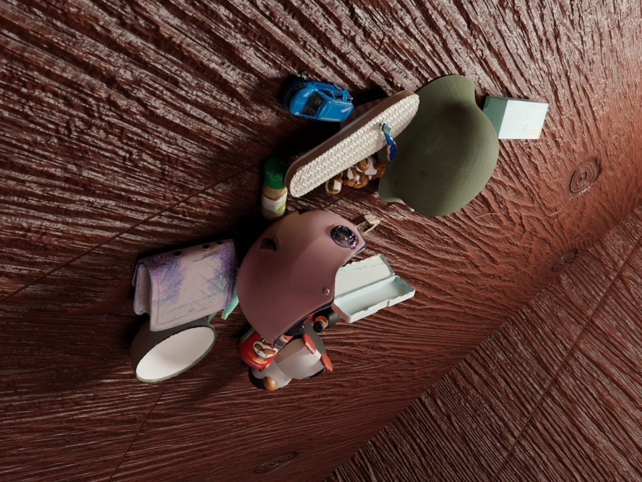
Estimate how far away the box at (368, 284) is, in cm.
135.1
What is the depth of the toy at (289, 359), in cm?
144.0
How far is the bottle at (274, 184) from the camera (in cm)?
95.5
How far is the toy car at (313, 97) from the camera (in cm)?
85.6
